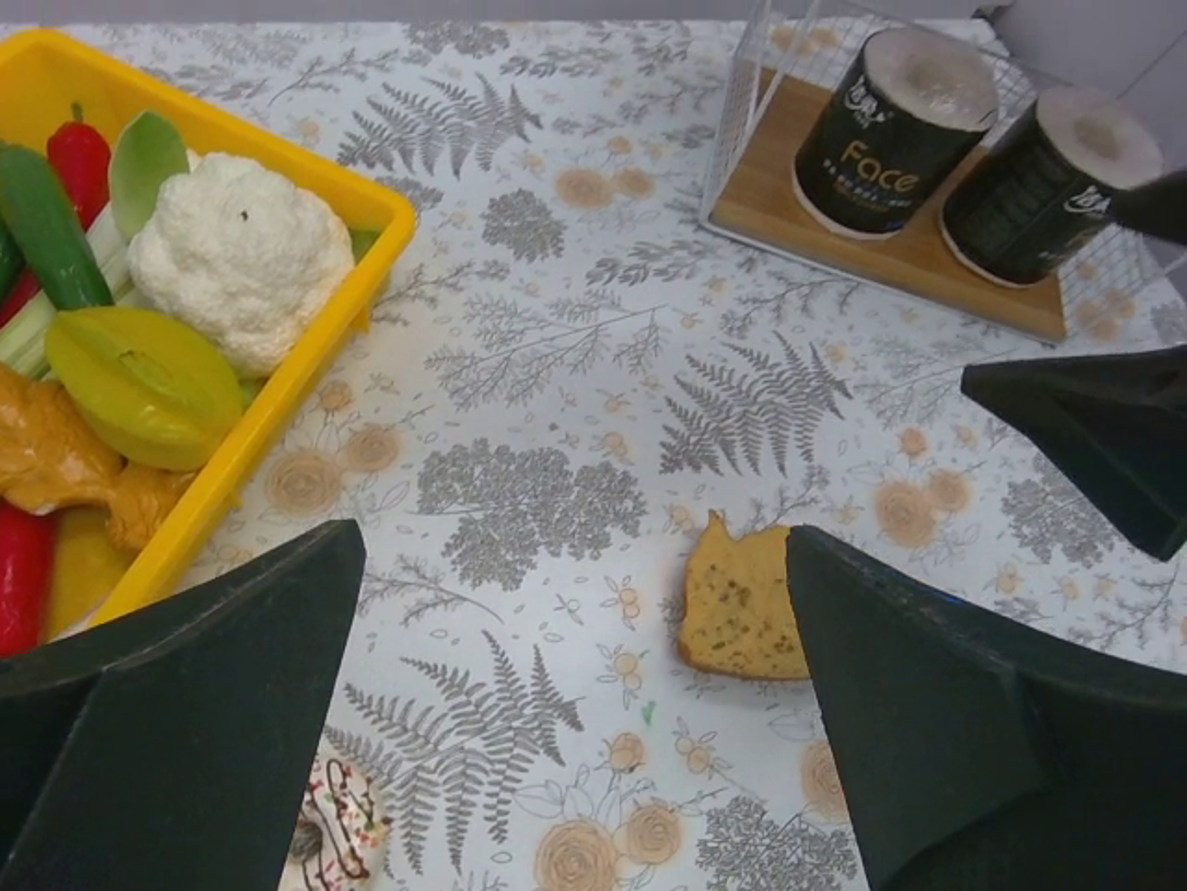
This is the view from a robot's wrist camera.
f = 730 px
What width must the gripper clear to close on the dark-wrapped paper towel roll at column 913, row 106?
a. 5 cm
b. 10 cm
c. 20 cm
b.
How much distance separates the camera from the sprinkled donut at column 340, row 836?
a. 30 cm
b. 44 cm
a.
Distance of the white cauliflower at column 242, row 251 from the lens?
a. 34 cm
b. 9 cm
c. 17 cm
a.
